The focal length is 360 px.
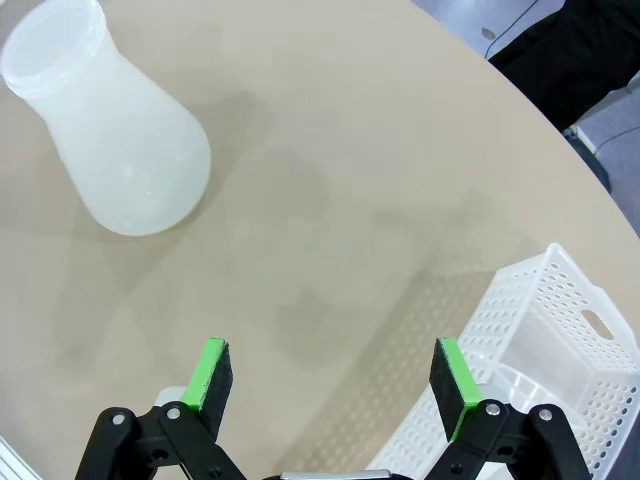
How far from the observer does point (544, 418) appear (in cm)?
8.1

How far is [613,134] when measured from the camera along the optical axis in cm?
160.5

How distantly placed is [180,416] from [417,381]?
8.65 inches

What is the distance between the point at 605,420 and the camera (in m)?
0.250

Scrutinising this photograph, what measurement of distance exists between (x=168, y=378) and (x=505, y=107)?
0.391 metres

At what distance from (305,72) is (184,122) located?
123 millimetres

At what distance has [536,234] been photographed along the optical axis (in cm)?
30.5

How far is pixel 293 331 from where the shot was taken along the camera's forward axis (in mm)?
255

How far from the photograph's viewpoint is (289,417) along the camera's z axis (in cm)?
24.6

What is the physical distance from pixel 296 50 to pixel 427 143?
0.462 ft

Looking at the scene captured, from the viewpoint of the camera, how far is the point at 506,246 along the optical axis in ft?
0.971

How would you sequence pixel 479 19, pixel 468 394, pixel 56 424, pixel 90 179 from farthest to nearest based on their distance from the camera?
pixel 479 19 > pixel 56 424 > pixel 90 179 > pixel 468 394

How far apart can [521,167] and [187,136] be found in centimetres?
29.8

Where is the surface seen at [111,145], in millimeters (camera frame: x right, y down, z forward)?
(-101, -49, 148)

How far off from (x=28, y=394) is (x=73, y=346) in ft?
0.232

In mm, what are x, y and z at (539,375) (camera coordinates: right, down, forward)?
(205, 121, 285)

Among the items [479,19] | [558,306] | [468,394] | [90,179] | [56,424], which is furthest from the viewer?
[479,19]

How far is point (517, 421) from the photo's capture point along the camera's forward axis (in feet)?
0.279

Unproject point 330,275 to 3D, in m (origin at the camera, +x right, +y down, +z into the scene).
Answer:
(0.006, 0.021, 0.265)

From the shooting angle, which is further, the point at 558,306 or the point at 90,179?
the point at 558,306

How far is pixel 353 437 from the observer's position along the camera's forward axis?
252 millimetres

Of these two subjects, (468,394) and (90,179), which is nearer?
(468,394)

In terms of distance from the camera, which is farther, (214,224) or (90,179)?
(214,224)
